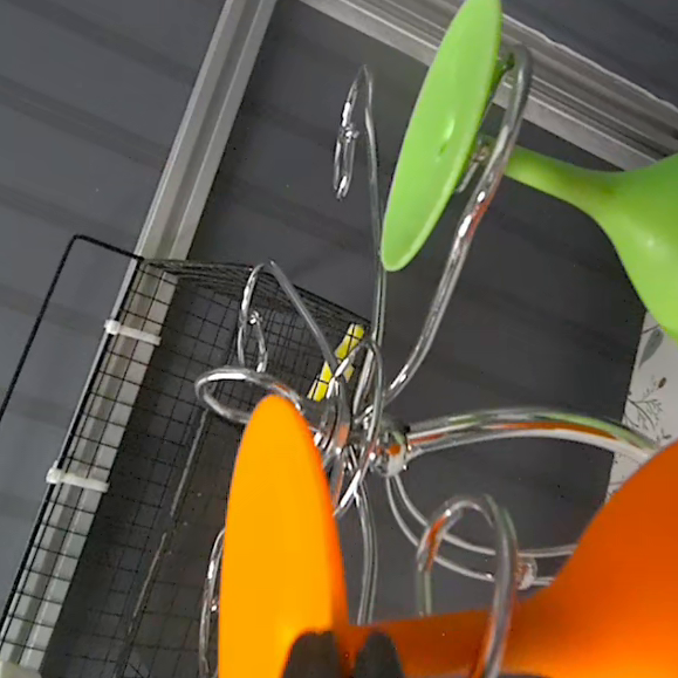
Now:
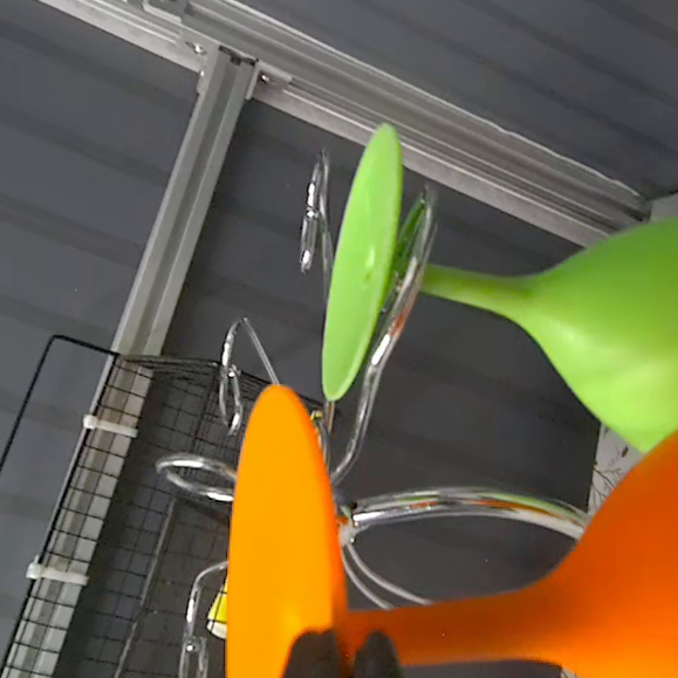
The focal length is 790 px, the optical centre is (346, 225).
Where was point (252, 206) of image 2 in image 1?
[283, 111]
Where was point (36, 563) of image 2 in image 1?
[56, 468]
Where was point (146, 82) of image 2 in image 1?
out of view
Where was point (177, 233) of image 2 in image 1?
[206, 135]
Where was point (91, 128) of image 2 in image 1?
[117, 18]
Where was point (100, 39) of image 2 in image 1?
out of view
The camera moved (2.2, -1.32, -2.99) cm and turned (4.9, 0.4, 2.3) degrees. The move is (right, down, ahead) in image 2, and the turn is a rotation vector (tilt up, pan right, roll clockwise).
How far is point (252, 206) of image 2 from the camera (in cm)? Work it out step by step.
Match in image 1: (283, 111)
Lens distortion: small, but non-square pixels can throw off triangulation
Estimated depth ≈ 61.4 cm
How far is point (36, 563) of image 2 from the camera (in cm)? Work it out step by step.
Match in image 1: (56, 468)
Lens distortion: small, but non-square pixels can throw off triangulation
Estimated depth ≈ 49.7 cm
